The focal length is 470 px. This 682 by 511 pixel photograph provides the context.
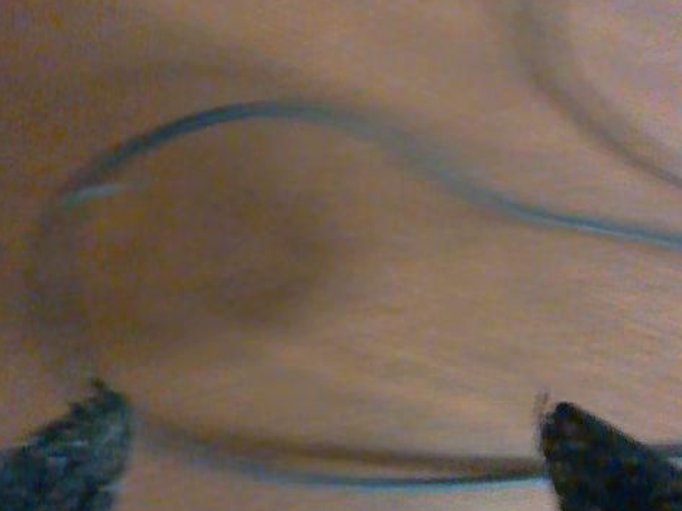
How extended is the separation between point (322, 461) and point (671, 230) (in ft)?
0.508

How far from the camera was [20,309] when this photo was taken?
14.5 cm

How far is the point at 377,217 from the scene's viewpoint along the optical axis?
166 millimetres

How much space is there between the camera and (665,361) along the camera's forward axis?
16.3cm

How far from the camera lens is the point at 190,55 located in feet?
0.574

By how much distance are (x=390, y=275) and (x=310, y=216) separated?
0.112 ft

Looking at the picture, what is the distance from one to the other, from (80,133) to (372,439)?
142 millimetres

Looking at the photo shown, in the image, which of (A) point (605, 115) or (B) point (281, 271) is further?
(A) point (605, 115)

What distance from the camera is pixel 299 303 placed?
6.09 inches

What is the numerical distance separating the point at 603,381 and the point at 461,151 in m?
0.095

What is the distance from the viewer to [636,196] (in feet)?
0.590

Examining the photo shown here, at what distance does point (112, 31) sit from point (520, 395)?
0.195 m

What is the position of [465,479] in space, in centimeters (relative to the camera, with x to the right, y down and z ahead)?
(3.9, 7.0, 14.5)

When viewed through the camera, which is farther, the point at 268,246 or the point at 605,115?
the point at 605,115

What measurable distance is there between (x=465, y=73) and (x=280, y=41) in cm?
7.4

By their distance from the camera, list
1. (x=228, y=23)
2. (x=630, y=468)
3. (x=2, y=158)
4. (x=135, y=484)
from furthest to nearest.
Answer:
(x=228, y=23) > (x=2, y=158) > (x=135, y=484) > (x=630, y=468)

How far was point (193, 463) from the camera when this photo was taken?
0.138 m

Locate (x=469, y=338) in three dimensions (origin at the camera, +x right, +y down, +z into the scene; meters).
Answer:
(0.043, 0.028, 0.158)

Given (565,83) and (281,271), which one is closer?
(281,271)

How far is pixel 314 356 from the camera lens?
151mm

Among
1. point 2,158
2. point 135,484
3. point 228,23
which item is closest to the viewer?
point 135,484

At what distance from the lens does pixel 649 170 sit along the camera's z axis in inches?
7.23

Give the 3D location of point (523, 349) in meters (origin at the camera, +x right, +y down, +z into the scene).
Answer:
(0.062, 0.032, 0.159)
